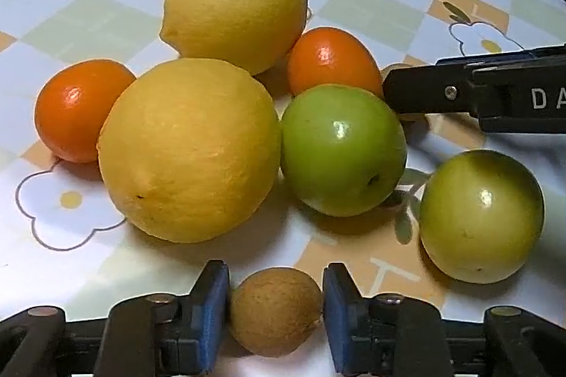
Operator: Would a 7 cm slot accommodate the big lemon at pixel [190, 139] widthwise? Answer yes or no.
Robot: yes
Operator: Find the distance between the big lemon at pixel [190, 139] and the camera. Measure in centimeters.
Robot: 15.0 cm
